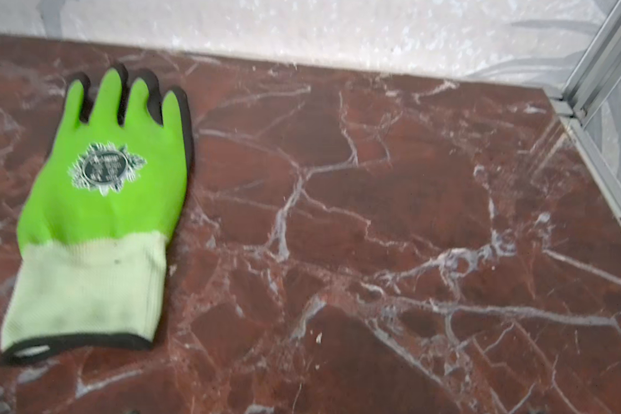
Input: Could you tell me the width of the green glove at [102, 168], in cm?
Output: Maybe 9.3cm.
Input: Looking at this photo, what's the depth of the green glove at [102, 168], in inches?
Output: 10.4in.
